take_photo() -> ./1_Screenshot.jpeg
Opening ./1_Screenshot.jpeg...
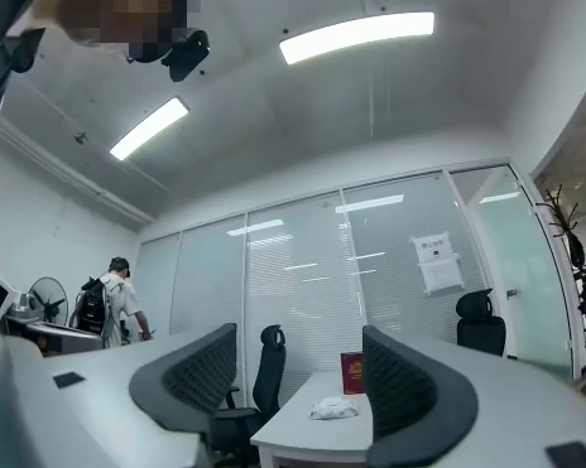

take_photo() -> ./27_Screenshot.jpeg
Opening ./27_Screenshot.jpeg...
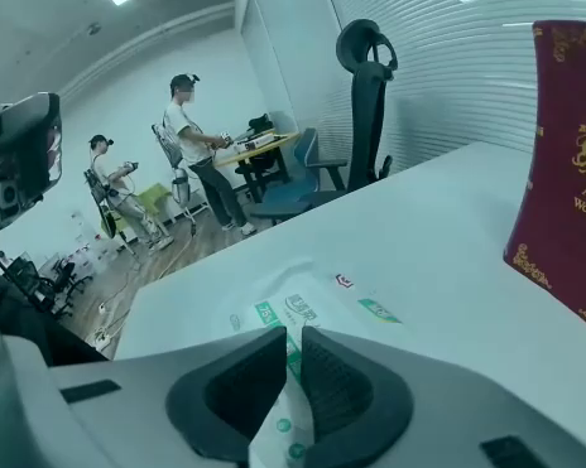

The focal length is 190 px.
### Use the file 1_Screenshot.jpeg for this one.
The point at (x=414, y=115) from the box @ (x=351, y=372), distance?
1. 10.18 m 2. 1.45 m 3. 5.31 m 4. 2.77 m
4. 2.77 m

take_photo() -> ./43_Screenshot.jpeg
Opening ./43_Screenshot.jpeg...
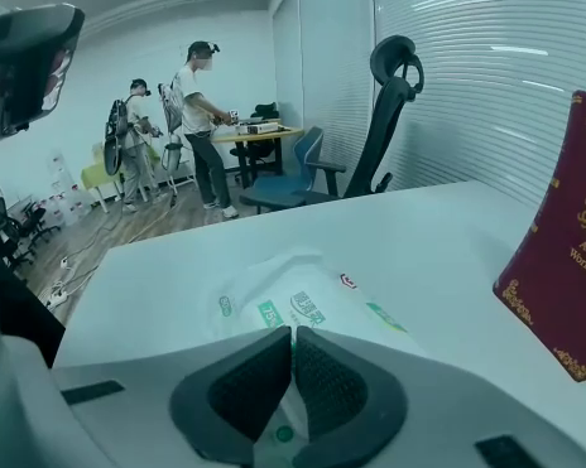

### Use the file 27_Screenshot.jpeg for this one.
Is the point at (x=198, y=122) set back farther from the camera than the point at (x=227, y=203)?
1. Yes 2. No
1. Yes

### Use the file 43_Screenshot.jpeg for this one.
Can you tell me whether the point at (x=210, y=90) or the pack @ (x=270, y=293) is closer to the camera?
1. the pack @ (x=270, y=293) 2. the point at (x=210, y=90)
1. the pack @ (x=270, y=293)

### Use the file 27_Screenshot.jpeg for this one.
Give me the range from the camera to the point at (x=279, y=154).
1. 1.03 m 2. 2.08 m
2. 2.08 m

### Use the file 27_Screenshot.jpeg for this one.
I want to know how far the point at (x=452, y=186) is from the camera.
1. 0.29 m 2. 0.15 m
1. 0.29 m

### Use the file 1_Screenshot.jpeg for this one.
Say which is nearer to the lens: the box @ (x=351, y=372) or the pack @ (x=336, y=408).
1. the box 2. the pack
2. the pack

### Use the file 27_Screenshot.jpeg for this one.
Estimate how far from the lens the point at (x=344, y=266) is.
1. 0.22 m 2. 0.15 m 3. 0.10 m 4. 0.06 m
1. 0.22 m

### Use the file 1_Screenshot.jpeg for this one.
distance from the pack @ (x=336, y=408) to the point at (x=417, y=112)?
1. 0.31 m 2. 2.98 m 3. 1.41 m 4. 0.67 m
2. 2.98 m

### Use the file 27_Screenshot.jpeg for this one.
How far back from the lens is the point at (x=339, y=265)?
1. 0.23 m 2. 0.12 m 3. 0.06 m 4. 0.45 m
1. 0.23 m

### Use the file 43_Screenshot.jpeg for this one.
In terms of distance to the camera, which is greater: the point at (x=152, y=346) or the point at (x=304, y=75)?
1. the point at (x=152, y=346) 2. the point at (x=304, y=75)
2. the point at (x=304, y=75)

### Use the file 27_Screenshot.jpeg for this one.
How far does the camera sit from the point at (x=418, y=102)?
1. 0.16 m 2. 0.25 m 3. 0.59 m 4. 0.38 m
3. 0.59 m

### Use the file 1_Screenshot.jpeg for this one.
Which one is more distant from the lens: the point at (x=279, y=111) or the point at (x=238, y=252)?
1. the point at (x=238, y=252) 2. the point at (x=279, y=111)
2. the point at (x=279, y=111)

